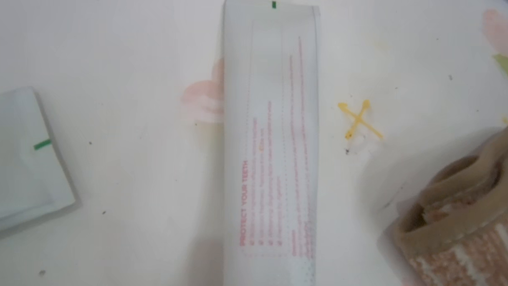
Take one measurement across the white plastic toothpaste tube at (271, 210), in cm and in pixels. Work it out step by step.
Real size ≈ 3.1 cm
Edge pixels: (225, 210), (315, 210)
Size in the image = 315 − 225 = 90 px
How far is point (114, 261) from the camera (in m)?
0.097
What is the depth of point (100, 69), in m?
0.118
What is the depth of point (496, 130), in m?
0.155
